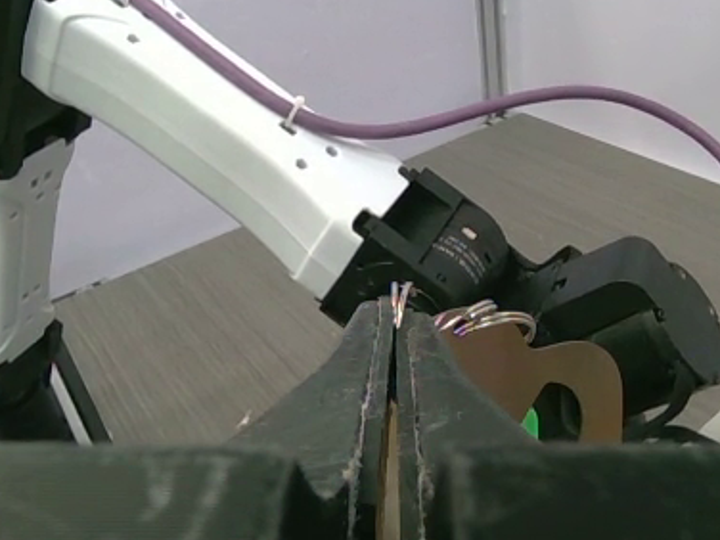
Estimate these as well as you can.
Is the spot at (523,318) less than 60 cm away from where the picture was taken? Yes
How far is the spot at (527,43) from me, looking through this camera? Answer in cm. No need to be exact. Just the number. 106
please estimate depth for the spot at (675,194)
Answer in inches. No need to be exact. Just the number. 34
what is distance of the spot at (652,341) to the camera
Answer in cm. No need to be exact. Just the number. 29
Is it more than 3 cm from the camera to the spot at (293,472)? Yes
